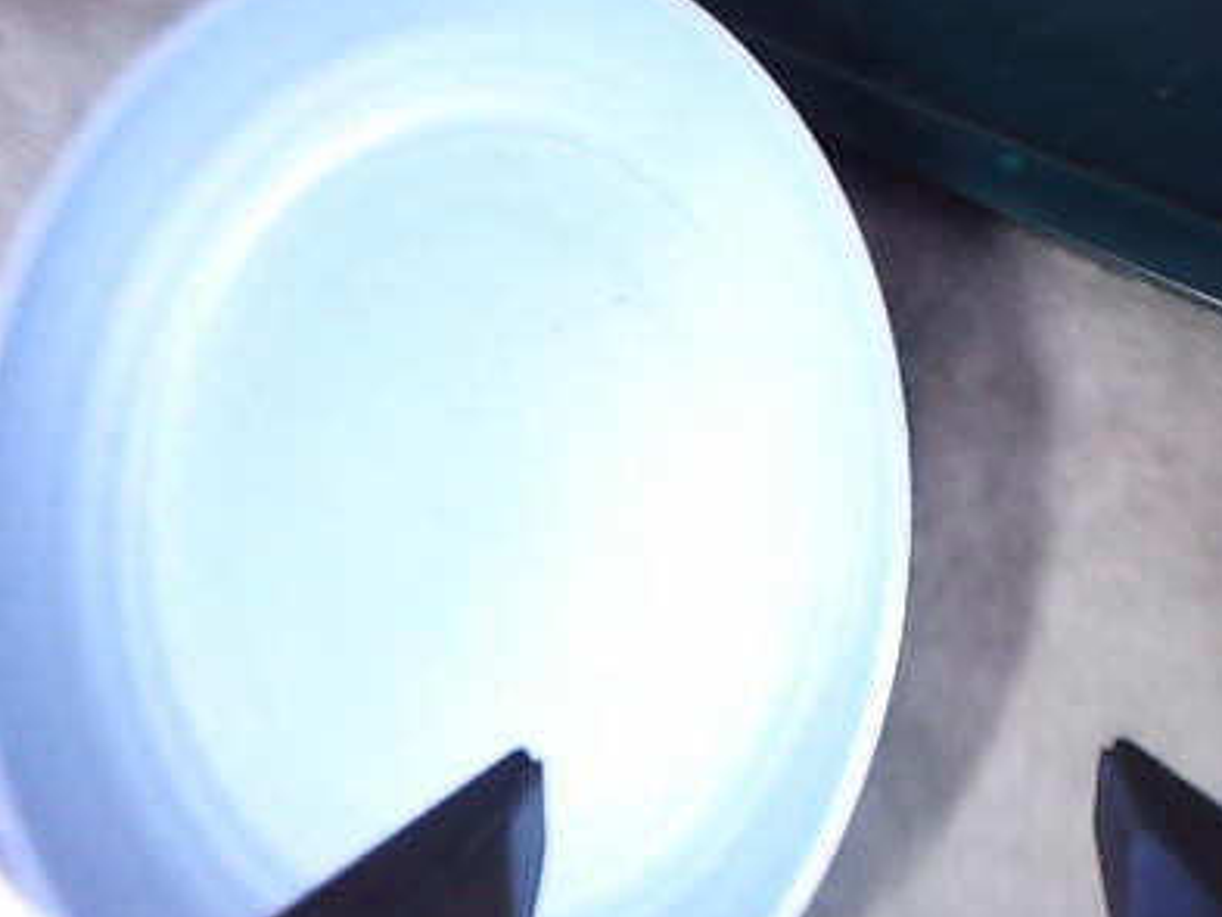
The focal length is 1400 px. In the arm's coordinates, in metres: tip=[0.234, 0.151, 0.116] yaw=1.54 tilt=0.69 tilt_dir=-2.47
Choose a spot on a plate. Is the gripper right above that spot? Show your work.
Plate: pixel (436, 402)
Going straight down, the gripper lands at: (1106, 739)
Offset right in the image ≈ -0.123 m
Offset up in the image ≈ 0.055 m
Image right, in the arm's axes = (cos(yaw), sin(yaw)) = (cos(1.54), sin(1.54)) = (0.031, 1.000)
Image up, in the arm's axes = (-sin(yaw), cos(yaw)) = (-1.000, 0.031)
Move = offset right × image right + offset up × image up = -0.123 × (0.031, 1.000) + 0.055 × (-1.000, 0.031) = (-0.059, -0.121) m
Goal = tip + move = (0.234, 0.151) + (-0.059, -0.121) = (0.175, 0.030) m
Length of the move = √((-0.059)² + (-0.121)²) = 0.135 m
Lined up (within 0.02 m)? 0.135 ≥ 0.02, so no
